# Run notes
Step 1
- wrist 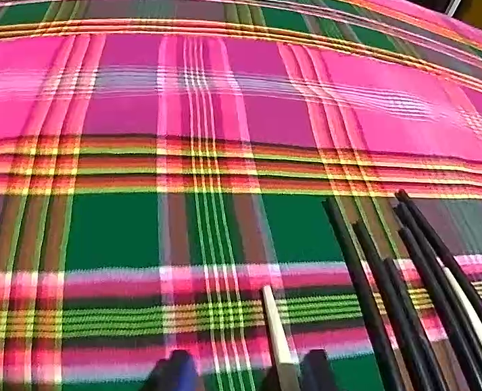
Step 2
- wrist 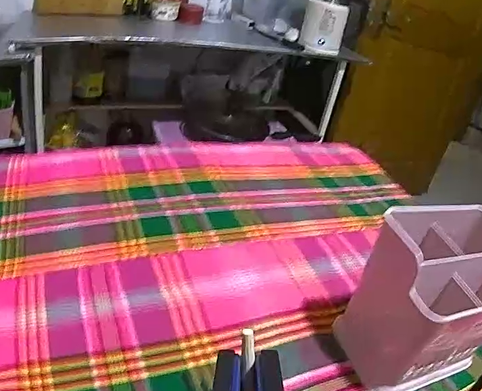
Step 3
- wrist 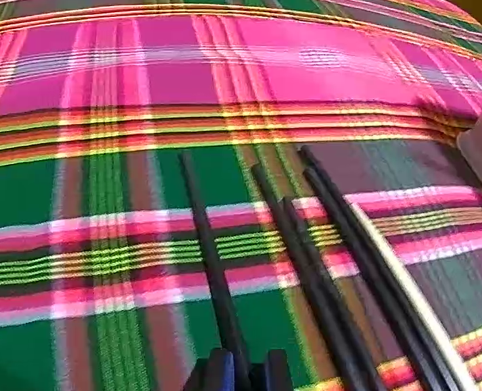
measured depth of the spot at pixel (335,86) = 246 mm.
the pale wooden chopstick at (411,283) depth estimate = 155 mm.
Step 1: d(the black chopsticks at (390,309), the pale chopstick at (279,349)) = 52 mm.
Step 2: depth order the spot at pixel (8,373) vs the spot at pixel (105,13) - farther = The spot at pixel (105,13).
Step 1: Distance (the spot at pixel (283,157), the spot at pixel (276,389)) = 110 mm.
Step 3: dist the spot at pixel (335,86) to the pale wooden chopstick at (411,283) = 137 mm.
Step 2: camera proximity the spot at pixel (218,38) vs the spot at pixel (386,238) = The spot at pixel (386,238).
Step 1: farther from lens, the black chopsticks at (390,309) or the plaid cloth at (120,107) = The plaid cloth.
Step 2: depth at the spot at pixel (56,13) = 1304 mm.
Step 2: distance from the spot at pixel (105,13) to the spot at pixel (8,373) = 1376 mm.
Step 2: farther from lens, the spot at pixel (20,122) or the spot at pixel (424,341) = The spot at pixel (20,122).
